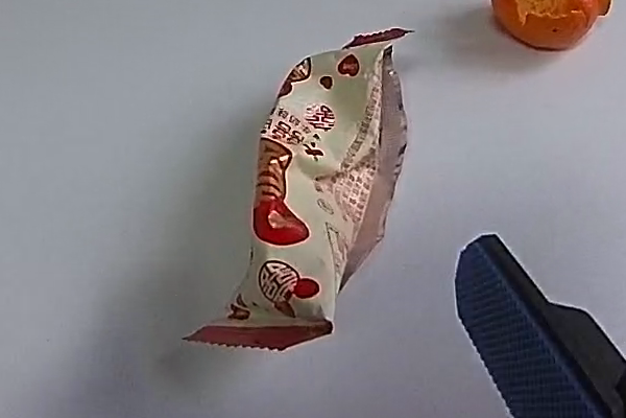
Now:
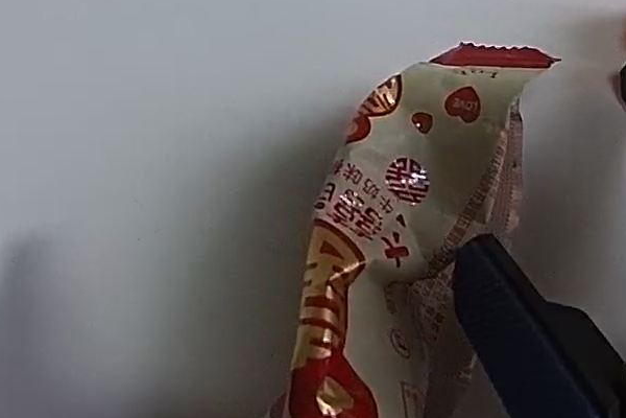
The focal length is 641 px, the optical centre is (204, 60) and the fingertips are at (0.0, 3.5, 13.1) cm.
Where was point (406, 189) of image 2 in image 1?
[319, 121]
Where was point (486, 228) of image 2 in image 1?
[379, 146]
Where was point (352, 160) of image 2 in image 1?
[281, 106]
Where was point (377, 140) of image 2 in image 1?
[296, 94]
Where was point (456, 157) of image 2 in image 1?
[349, 98]
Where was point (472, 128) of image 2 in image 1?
[356, 79]
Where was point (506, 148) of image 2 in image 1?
[381, 88]
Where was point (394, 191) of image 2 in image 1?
[311, 122]
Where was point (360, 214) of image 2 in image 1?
[289, 134]
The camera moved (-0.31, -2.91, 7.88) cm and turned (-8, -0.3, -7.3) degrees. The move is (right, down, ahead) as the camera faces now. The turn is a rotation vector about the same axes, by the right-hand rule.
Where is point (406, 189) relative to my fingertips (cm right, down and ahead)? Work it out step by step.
Match in image 1: (319, 121)
Lens distortion: small
With the camera's turn undone = (319, 121) rotated by (8, 0.3, 7.3) degrees = (319, 46)
Shift in y = 46 - 189 = -143 px
Pixels from centre = 46 - 60 = -14 px
Depth = (focal length × move down - pixels from centre × move ahead) / shift = (641 × (-2.91) - (-14) × 7.88) / (-143) = (-1865.31 - (-110.32)) / (-143) = -1754.99 / (-143) = 12.3 cm
Right of the camera ≈ 4.1 cm
Down from the camera ≈ 2.6 cm
From the fingertips = (right, down, depth) - fingertips = (4.1, 2.6, 12.3) - (0.0, 3.5, 13.1) = (4.1, -0.9, -0.8) cm
Between the fingers? maybe
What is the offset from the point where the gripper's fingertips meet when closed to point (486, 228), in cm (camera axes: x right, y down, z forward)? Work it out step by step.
Match in image 1: (379, 146)
Lens distortion: too large to triangulate
Depth ≈ 11.5 cm
Right of the camera ≈ 5.6 cm
Down from the camera ≈ 3.3 cm
From the fingertips = (right, down, depth) - fingertips = (5.6, 3.3, 11.5) - (0.0, 3.5, 13.1) = (5.6, -0.2, -1.6) cm
Between the fingers? no
